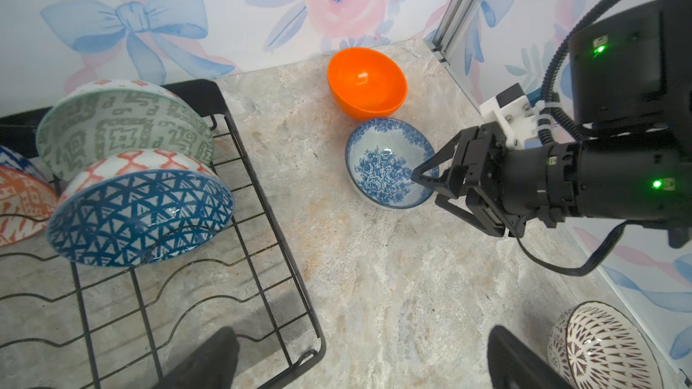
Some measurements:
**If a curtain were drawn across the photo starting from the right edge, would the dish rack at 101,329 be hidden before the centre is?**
no

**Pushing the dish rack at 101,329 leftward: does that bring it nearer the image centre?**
no

